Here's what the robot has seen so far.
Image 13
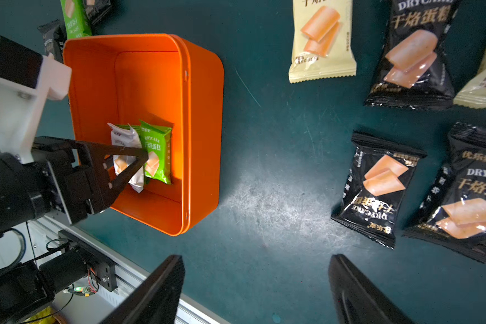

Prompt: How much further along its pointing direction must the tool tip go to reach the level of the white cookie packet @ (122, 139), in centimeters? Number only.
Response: 16.8

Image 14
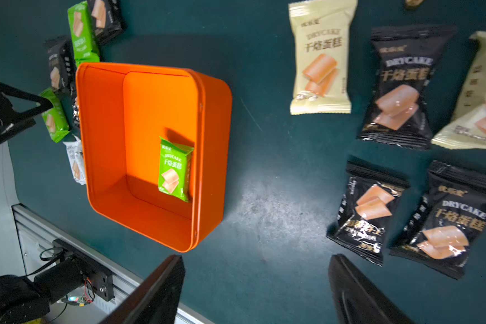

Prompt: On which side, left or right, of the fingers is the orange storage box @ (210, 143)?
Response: left

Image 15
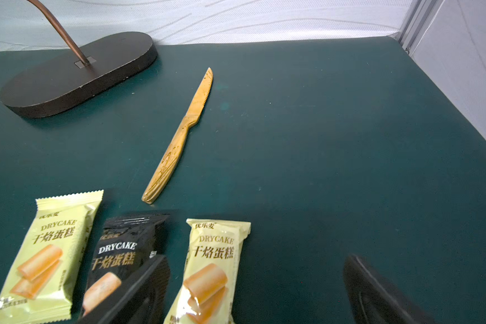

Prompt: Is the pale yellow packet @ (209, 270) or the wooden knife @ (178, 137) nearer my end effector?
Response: pale yellow packet

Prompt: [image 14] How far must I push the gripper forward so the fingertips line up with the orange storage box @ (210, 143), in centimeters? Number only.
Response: 12.4

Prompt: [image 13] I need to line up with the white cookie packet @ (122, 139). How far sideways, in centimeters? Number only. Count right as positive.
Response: -17.2

